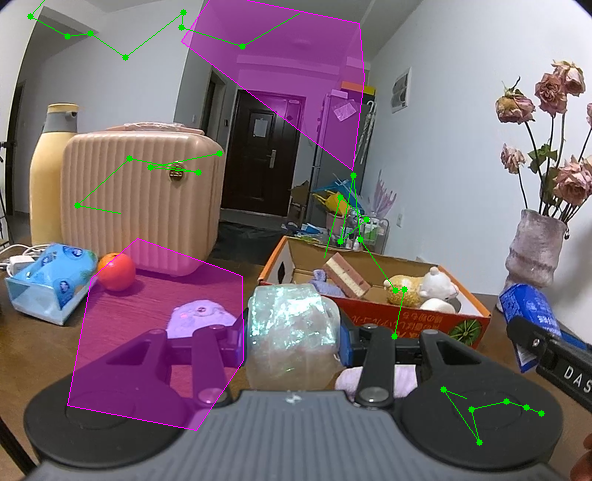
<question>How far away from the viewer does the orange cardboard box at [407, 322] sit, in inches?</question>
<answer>12.5</answer>
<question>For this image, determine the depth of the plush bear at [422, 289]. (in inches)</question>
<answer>15.7</answer>
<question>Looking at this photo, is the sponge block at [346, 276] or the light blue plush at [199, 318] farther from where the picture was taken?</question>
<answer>sponge block</answer>
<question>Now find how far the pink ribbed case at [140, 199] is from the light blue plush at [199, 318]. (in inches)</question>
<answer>8.8</answer>
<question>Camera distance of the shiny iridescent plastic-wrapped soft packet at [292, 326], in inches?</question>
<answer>4.6</answer>
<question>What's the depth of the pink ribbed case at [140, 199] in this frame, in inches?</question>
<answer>14.9</answer>
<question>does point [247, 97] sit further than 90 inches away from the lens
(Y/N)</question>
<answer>Y.</answer>
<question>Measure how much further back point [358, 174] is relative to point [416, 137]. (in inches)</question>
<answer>50.7</answer>
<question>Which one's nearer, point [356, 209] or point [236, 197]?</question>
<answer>point [356, 209]</answer>
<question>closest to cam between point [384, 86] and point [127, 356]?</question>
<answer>point [127, 356]</answer>
